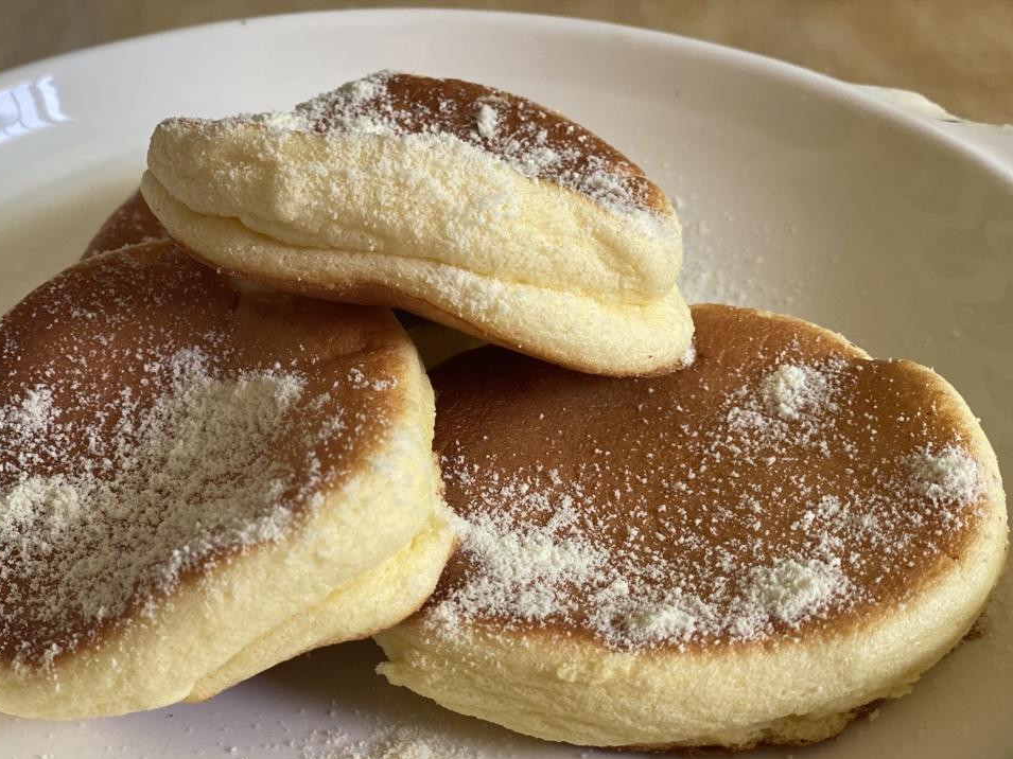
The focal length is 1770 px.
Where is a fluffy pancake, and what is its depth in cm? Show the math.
Location: (702, 540)
Opposite edges: (378, 635), (1000, 494)
Apparent size = sqrt((1000 - 378)^2 + (635 - 494)^2) = 638 px
Actual size ≈ 9.8 cm
Depth = focal length * actual size / apparent size = 1770 * 9.8 / 638 = 27.2 cm
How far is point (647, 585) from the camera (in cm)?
26.8
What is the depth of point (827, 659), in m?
0.26
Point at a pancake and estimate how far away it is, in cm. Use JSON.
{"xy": [158, 492], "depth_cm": 27.3}
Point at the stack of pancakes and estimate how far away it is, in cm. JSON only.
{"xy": [325, 473], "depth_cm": 25.6}
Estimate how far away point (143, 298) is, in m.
0.30
